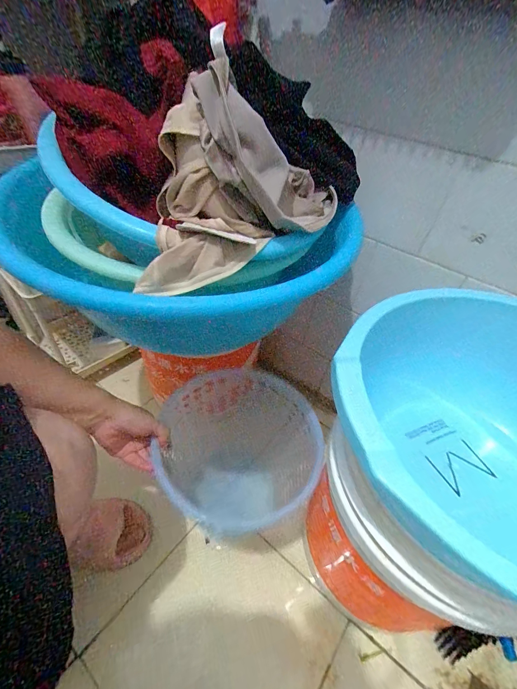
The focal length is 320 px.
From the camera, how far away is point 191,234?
298 mm

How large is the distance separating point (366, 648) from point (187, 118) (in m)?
0.77

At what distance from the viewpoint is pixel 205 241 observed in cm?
29.8

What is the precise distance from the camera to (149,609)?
52.0 centimetres

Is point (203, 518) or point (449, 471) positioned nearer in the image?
point (449, 471)

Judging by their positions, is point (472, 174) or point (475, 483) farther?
point (472, 174)

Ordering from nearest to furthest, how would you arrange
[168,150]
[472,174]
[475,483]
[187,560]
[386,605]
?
[168,150]
[475,483]
[472,174]
[386,605]
[187,560]

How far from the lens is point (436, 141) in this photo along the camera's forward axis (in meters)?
0.44

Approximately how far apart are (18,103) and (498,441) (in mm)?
754

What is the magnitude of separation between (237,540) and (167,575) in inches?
5.21

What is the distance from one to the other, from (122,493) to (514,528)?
596mm

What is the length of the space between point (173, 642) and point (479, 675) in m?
0.49

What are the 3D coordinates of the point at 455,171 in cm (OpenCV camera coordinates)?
(27.8, -24.4, 44.8)

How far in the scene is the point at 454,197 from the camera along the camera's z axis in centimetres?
46.4

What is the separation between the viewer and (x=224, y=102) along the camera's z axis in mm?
267

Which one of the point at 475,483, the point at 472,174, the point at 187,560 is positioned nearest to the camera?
the point at 475,483

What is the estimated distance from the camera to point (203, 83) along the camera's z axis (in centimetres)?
29.1

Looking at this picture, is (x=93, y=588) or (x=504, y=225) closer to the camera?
(x=504, y=225)

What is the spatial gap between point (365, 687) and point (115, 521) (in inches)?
18.55

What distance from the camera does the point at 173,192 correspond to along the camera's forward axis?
1.080ft

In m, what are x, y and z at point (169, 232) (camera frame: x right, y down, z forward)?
(-0.084, -0.106, 0.300)

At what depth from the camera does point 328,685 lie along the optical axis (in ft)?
1.56

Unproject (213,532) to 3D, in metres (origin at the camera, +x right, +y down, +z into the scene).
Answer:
(-0.086, 0.361, 0.607)
